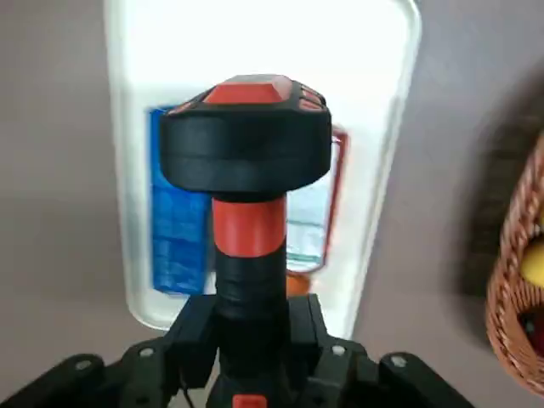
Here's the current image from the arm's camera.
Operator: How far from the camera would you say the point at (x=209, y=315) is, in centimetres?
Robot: Roughly 12.2 centimetres from the viewpoint.
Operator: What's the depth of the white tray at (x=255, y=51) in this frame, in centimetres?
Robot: Looks like 29.1 centimetres.
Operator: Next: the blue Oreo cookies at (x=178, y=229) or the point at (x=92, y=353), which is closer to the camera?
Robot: The blue Oreo cookies at (x=178, y=229) is in front.
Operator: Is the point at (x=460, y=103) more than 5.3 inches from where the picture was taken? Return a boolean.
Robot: true
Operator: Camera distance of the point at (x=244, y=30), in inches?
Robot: The camera is 11.3 inches from the point at (x=244, y=30).
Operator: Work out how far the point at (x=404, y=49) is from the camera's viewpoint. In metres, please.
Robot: Close to 0.279 metres.
